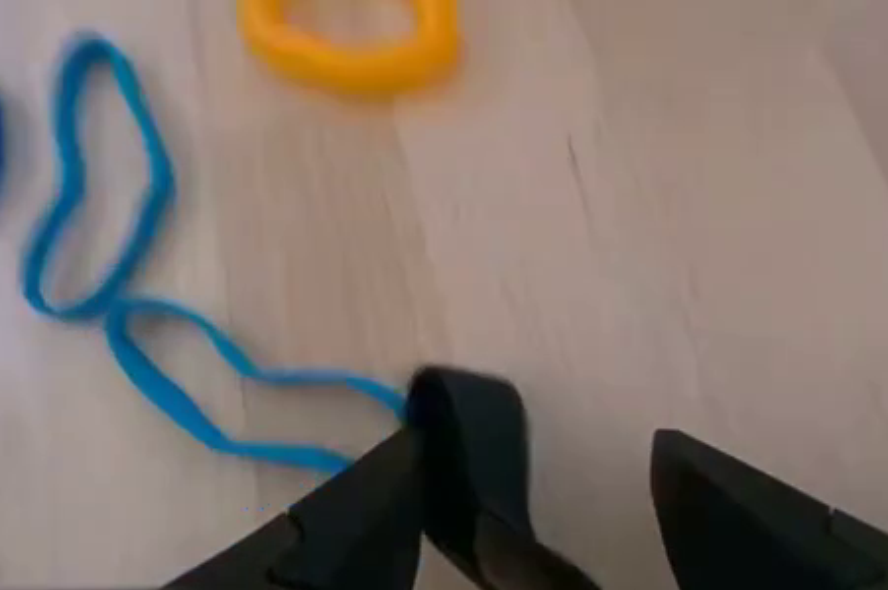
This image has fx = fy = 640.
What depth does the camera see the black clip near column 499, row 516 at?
11 cm

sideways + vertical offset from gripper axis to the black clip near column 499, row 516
1 cm left and 1 cm down

